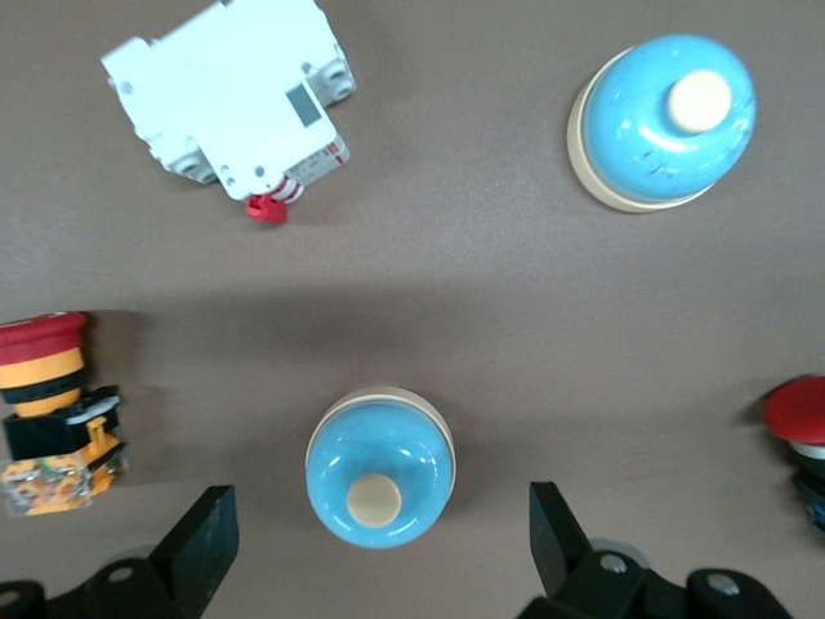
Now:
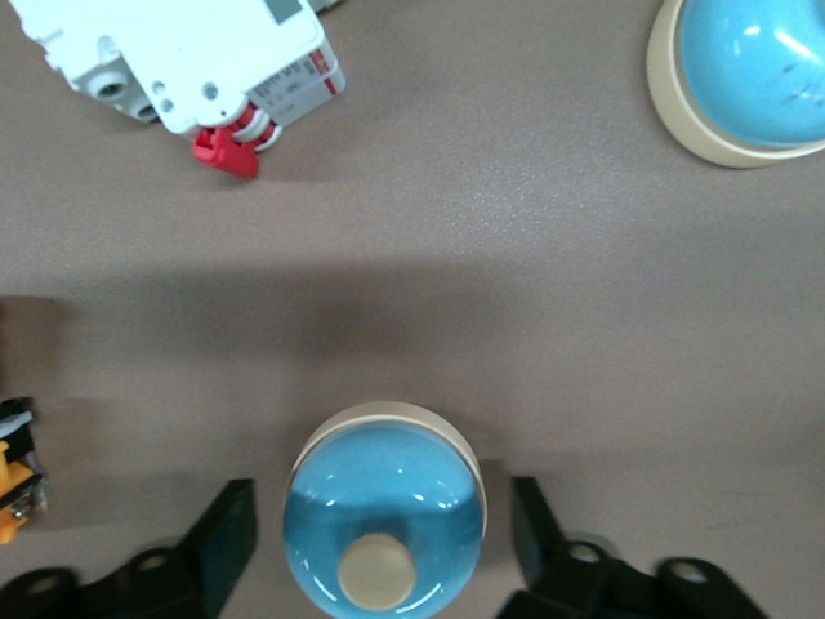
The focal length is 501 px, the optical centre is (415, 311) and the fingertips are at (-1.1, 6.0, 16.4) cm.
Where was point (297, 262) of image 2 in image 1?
[314, 284]
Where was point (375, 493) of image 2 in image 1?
[373, 449]
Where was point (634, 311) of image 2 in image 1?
[564, 317]
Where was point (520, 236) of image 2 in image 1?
[478, 263]
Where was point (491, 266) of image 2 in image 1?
[457, 285]
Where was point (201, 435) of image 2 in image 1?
[244, 412]
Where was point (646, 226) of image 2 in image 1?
[570, 255]
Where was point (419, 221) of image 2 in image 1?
[404, 253]
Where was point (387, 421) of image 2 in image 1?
[381, 399]
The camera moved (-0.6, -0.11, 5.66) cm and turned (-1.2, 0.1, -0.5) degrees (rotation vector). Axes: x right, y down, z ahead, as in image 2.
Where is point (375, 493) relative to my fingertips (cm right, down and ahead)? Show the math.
Match in image 1: (373, 449)
Lens distortion: small
Without the rotation = (373, 449) rotated by (1.2, -0.1, 0.5) degrees = (371, 437)
Disparity in y = 437 - 493 = -56 px
Pixels from centre = 437 - 311 = 126 px
Depth = (focal length * move down - pixels from centre * move ahead) / disparity = (501 * (-0.11) - 126 * 5.66) / (-56) = (-55.11 - 713.16) / (-56) = -768.27 / (-56) = 13.7 cm
Right of the camera = (x - centre x) * depth / focal length = (375 - 415) * 13.7 / 501 = -1.1 cm
Down from the camera = (y - centre y) * depth / focal length = (493 - 311) * 13.7 / 501 = 5.0 cm
From the fingertips = (right, down, depth) - fingertips = (-1.1, 5.0, 13.7) - (-1.1, 6.0, 16.4) = (0.0, -1.0, -2.7) cm
Would the fingertips close on that exact spot? maybe
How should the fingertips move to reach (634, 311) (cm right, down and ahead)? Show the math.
Match in image 1: (564, 317)
Lens distortion: small
Without the rotation = (564, 317) rotated by (1.2, -0.1, 0.5) degrees = (563, 308)
Disparity in x = 563 - 634 = -71 px
Pixels from centre = 563 - 415 = 148 px
Depth = (focal length * move right - pixels from centre * move ahead) / disparity = (501 * (-0.6) - 148 * 5.66) / (-71) = (-300.6 - 837.68) / (-71) = -1138.28 / (-71) = 16.0 cm
Right of the camera = (x - centre x) * depth / focal length = (634 - 415) * 16.0 / 501 = 7.0 cm
Down from the camera = (y - centre y) * depth / focal length = (311 - 311) * 16.0 / 501 = 0.0 cm
From the fingertips = (right, down, depth) - fingertips = (7.0, 0.0, 16.0) - (-1.1, 6.0, 16.4) = (8.1, -6.0, -0.4) cm
Would the fingertips close on that exact spot? no
